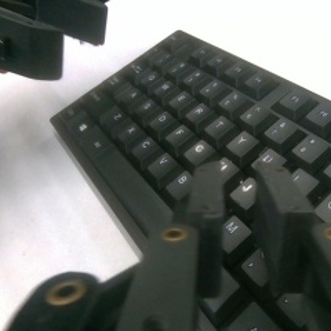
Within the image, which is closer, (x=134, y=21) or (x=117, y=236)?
(x=117, y=236)

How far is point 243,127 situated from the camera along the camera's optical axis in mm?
165

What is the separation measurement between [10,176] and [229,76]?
17.2cm

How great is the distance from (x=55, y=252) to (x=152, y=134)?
8.8 cm

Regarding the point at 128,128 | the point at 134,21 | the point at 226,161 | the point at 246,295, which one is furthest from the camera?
the point at 134,21

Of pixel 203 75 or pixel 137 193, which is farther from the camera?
pixel 203 75

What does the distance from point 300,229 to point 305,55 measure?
0.622ft

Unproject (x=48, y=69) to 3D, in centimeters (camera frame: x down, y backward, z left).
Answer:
(-4.0, -13.5, 4.8)

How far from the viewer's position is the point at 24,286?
174 mm

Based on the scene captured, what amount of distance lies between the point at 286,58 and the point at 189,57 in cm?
7.4

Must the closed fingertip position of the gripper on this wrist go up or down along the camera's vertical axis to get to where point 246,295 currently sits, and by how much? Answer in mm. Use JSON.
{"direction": "down", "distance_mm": 45}

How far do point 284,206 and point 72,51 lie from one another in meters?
0.311

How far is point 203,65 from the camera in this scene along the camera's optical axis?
0.212 m

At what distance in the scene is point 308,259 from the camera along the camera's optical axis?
0.065 metres

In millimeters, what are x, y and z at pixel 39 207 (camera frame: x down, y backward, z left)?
(27, -207, 80)

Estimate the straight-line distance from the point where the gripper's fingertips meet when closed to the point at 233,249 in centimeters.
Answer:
3.2

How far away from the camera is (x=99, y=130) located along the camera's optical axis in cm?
20.6

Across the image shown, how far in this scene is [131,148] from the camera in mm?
186

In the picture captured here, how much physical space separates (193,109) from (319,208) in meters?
0.095

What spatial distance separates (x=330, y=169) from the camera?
0.127m

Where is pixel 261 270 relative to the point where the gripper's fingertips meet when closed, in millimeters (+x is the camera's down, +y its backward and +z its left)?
(35, -5, -12)

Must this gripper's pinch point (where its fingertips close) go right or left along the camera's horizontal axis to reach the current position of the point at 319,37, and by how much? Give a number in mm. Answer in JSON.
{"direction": "right", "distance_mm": 95}

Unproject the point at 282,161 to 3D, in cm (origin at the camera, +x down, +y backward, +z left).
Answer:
(-0.2, -13.9, -5.7)

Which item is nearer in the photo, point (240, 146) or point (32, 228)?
point (240, 146)

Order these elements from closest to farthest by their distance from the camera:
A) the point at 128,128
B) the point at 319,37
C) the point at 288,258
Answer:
the point at 288,258, the point at 128,128, the point at 319,37

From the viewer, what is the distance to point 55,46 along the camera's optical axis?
13.5 cm

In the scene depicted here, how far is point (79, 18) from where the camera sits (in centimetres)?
19.2
